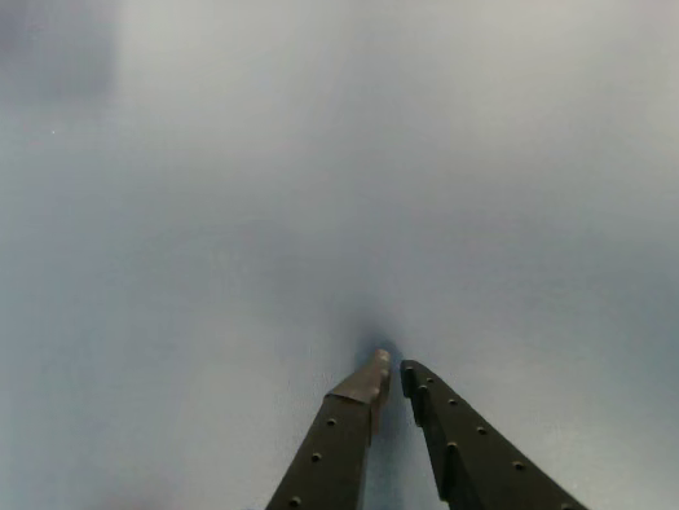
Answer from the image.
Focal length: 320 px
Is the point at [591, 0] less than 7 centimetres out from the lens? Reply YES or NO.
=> NO
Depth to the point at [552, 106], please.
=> 13.8 centimetres
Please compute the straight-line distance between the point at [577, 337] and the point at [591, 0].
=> 14.8 centimetres
